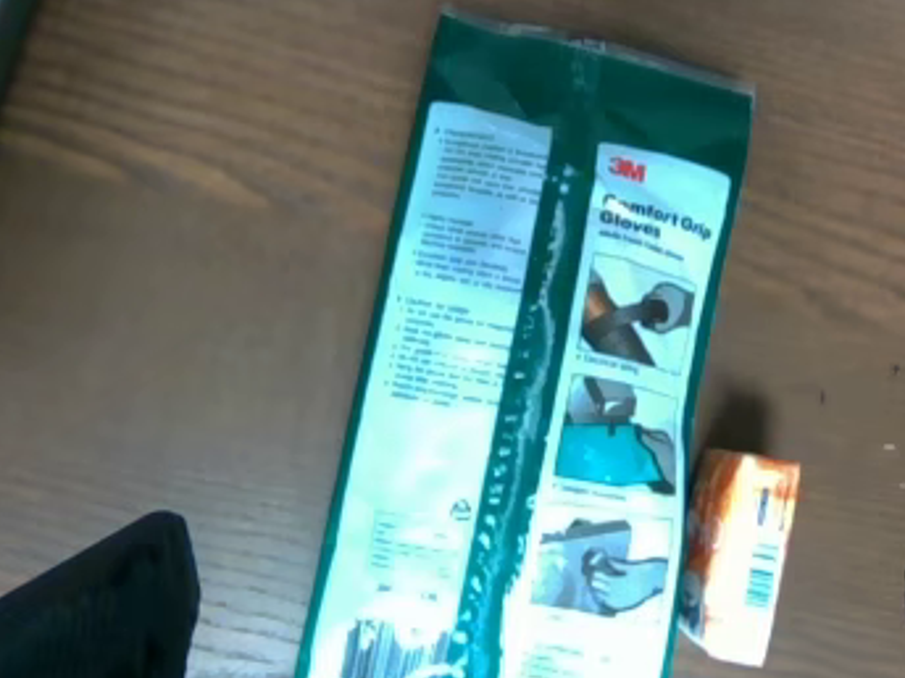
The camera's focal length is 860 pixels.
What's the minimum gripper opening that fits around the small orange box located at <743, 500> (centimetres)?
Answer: Around 3.6cm.
